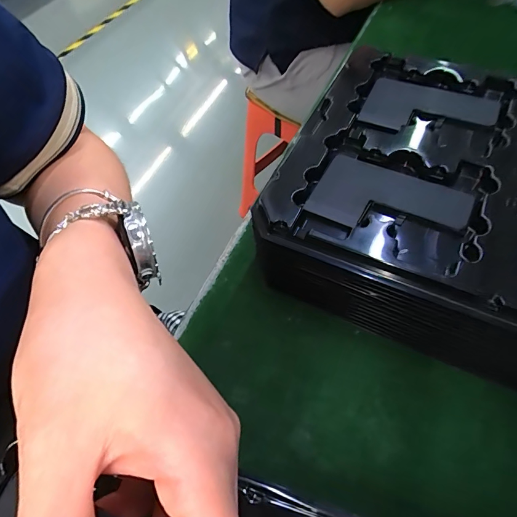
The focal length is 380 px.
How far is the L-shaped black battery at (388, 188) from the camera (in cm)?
24.3
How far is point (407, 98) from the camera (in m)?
0.284
